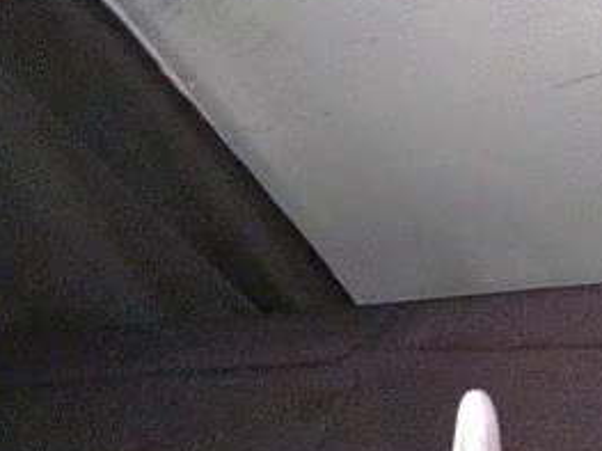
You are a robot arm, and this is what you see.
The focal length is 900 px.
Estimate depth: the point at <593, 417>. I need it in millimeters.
380 mm
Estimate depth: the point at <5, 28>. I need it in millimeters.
917 mm
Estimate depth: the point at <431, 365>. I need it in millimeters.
475 mm
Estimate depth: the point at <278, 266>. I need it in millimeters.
1049 mm
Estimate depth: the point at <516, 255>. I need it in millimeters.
926 mm
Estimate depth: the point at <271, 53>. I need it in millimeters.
892 mm
